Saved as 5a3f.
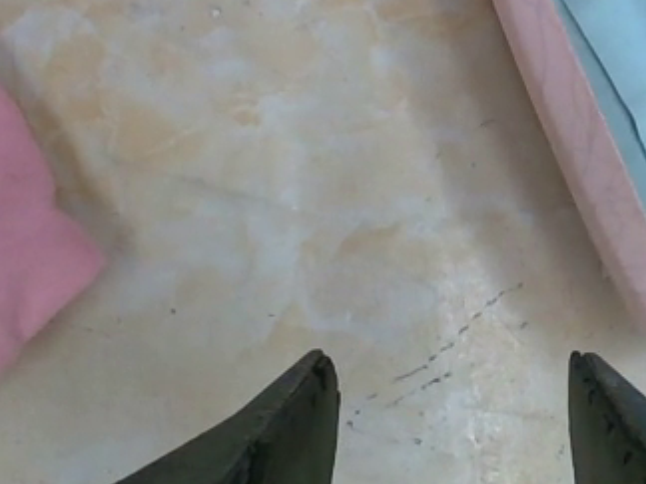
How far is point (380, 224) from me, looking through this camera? 8.9 inches
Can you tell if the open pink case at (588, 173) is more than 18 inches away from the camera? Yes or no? No
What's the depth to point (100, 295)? 8.3 inches
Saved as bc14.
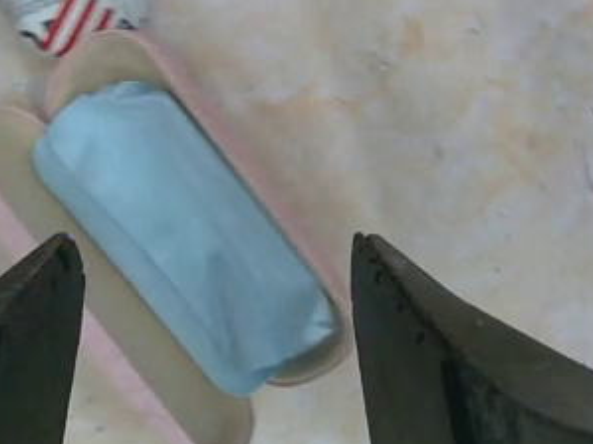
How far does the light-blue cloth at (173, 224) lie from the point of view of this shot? 12.5 inches
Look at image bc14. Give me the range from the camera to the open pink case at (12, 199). 10.4 inches
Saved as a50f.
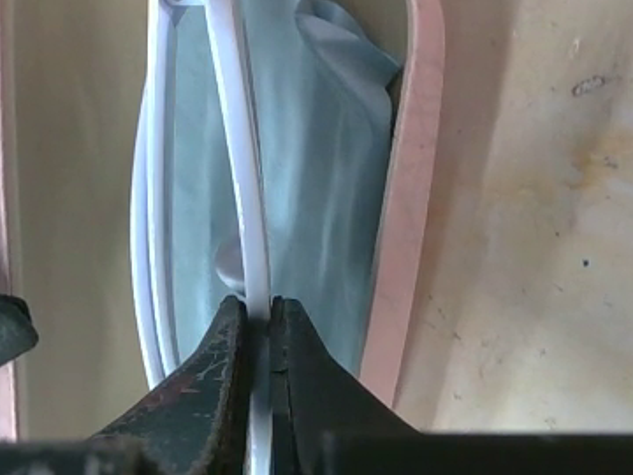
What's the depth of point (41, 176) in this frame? 5.6 inches
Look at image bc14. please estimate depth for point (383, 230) 14.3 inches
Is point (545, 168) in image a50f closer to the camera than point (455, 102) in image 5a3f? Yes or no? Yes
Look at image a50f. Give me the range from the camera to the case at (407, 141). 5.3 inches
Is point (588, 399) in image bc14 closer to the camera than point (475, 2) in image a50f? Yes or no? Yes
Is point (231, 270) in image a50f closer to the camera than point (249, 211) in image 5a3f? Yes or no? Yes
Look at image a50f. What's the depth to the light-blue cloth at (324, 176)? 5.9 inches
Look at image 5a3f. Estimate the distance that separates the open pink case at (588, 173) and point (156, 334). 4.7 inches
